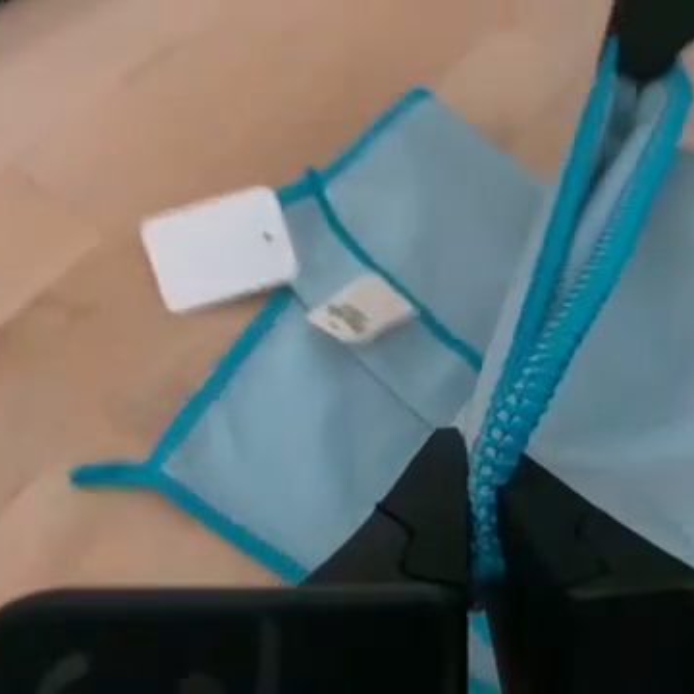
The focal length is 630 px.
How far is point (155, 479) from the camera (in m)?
0.20
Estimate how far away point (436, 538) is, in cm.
6.7
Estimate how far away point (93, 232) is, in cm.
23.0
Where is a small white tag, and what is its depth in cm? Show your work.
Pixel: (369, 309)
Edge pixels: (333, 334), (394, 290)
Apparent size = sqrt((394 - 333)**2 + (334 - 290)**2) = 75 px
True size ~ 3.0 cm
Depth = focal length * true size / apparent size = 630 * 3.0 / 75 = 25.2 cm
